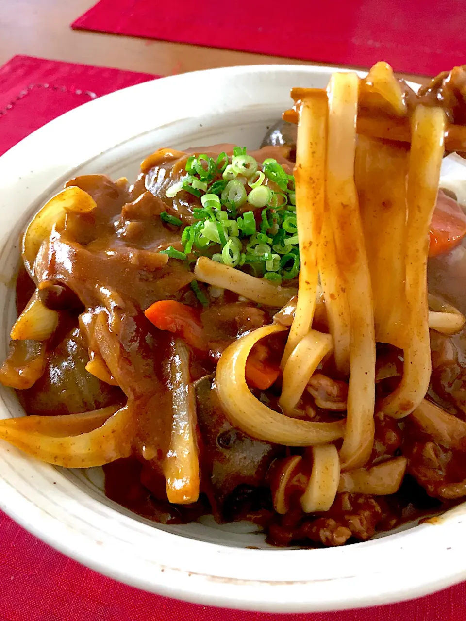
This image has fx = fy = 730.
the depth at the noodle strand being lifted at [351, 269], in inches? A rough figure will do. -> Approximately 9 in.
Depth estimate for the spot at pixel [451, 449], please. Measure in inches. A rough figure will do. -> Approximately 10 in.
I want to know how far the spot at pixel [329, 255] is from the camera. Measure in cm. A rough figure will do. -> Approximately 23 cm.
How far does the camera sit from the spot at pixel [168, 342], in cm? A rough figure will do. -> Approximately 25 cm.
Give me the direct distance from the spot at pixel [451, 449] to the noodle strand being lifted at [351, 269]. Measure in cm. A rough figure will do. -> Approximately 8 cm.
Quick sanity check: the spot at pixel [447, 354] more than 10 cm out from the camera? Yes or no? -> Yes.
